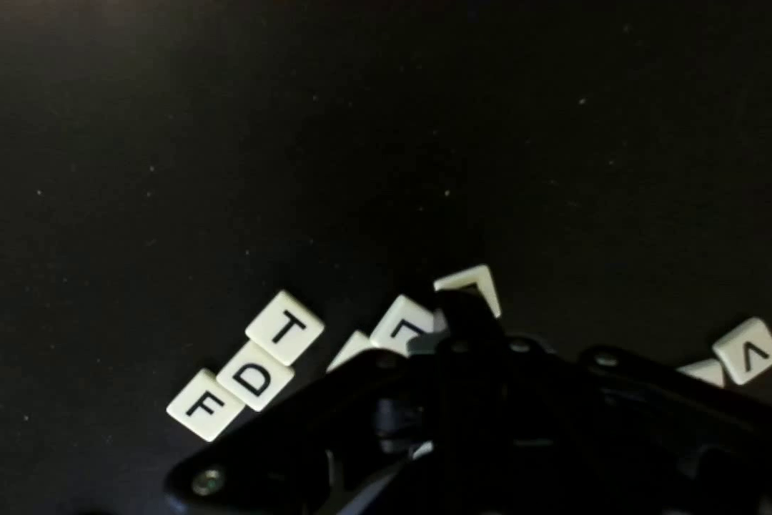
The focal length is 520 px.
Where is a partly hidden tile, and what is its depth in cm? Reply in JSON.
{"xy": [204, 406], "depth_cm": 17.7}
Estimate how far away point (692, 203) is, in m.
0.18
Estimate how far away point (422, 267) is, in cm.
17.3
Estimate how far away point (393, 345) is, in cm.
17.7
